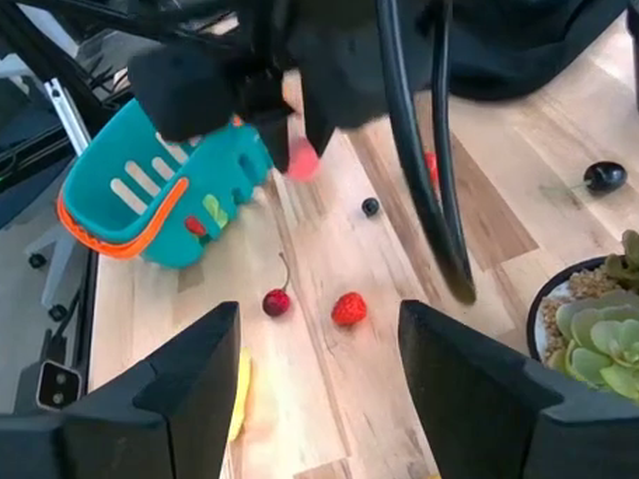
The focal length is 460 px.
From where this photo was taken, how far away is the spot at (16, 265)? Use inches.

82.5

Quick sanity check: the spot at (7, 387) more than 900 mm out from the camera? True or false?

true

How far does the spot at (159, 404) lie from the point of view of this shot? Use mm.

59

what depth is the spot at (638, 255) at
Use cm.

23.7

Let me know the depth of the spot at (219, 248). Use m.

0.449

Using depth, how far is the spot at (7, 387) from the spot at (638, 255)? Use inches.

80.5

